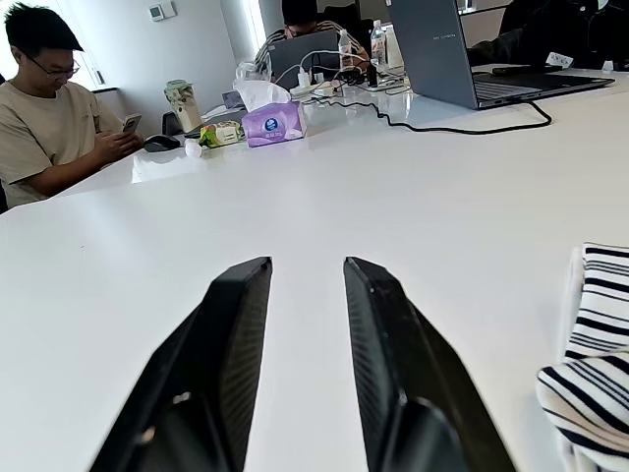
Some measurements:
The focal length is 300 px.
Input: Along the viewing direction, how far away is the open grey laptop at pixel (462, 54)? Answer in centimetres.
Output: Approx. 51.9 cm.
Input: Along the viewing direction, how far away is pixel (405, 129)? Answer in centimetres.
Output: Approx. 54.6 cm.
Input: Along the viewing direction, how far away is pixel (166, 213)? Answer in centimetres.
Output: Approx. 42.8 cm.
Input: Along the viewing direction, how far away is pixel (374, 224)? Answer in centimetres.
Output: Approx. 29.2 cm.
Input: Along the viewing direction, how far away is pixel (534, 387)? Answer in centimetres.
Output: Approx. 13.5 cm.
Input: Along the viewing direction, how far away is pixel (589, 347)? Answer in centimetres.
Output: Approx. 14.2 cm.
